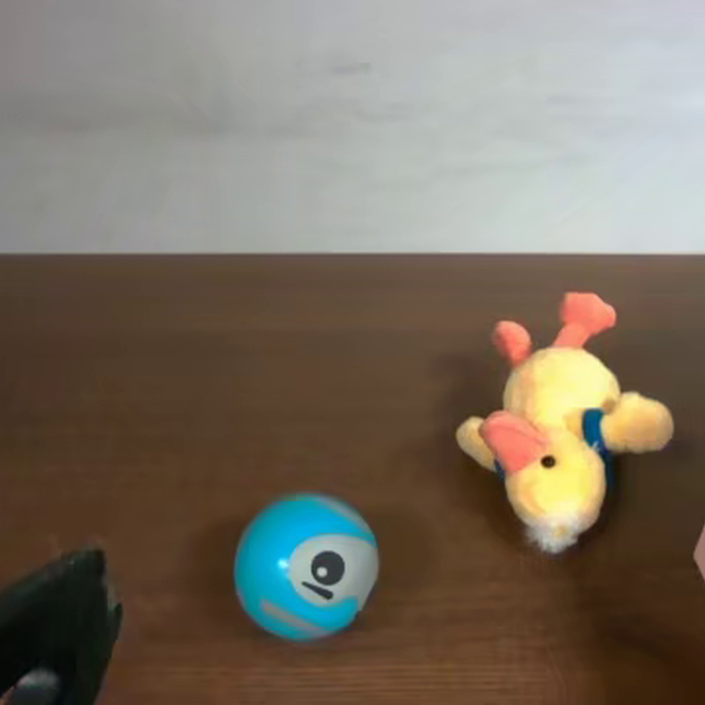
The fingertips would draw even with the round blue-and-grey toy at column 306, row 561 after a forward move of 11.2 centimetres.
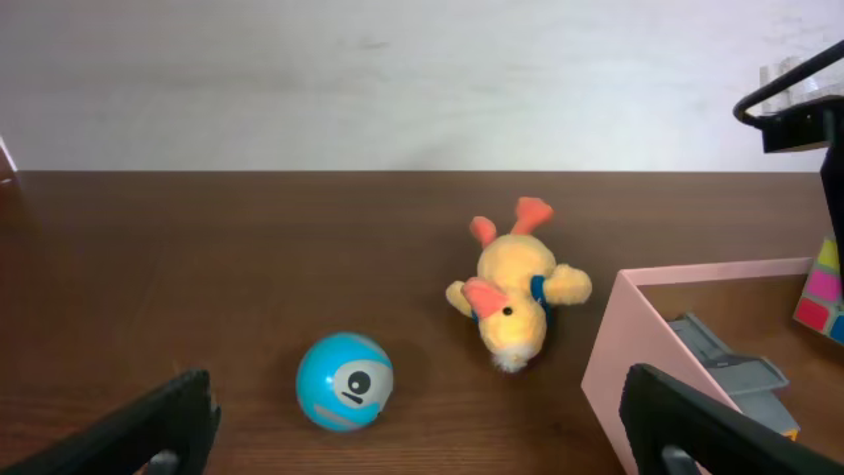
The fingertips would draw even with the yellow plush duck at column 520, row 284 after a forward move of 20.8 centimetres.
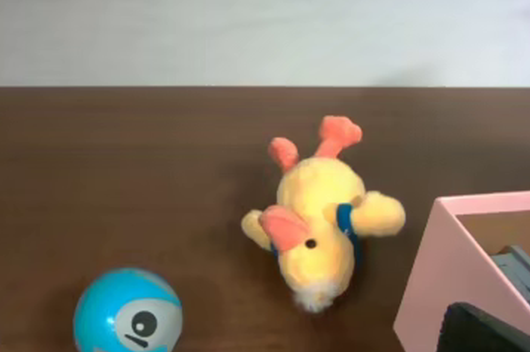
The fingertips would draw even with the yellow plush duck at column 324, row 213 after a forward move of 20.8 centimetres.
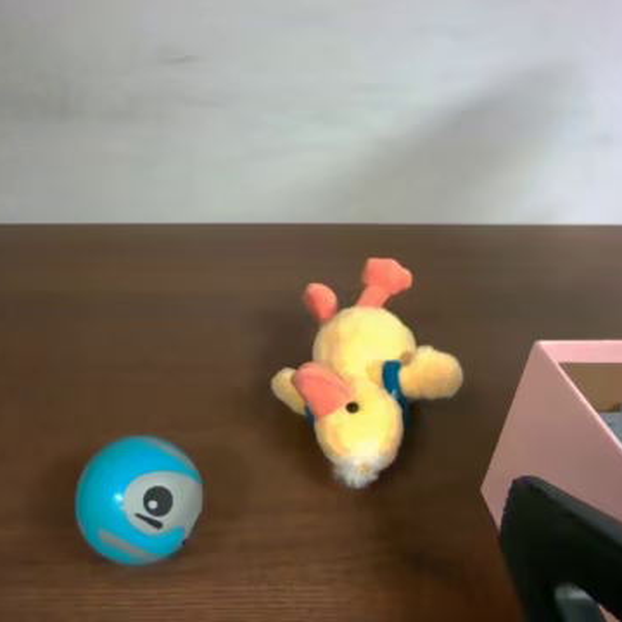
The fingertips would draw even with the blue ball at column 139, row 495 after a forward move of 11.0 centimetres.
